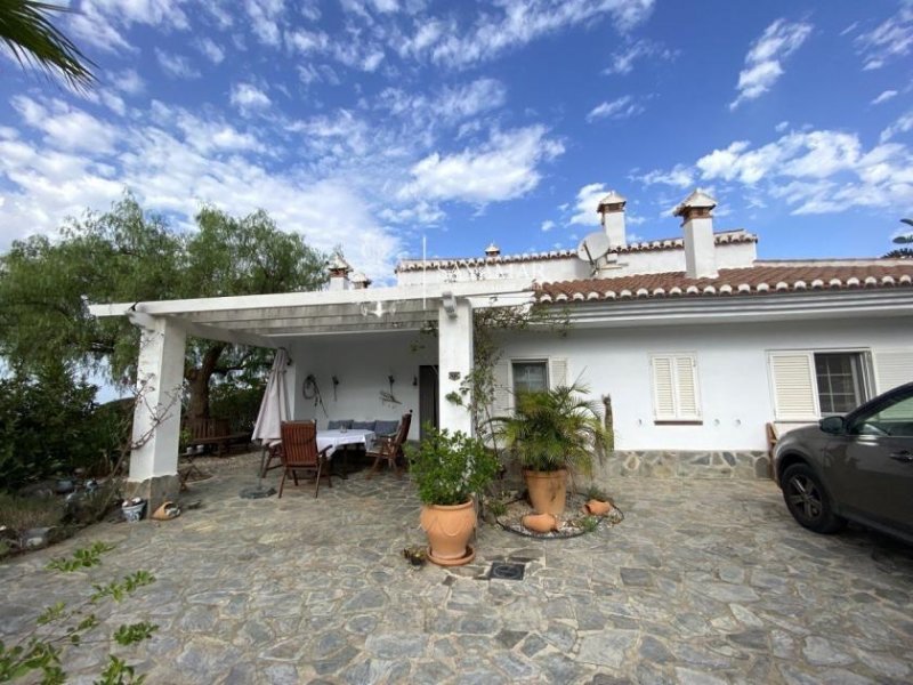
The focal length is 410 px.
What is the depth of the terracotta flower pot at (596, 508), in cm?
547.3
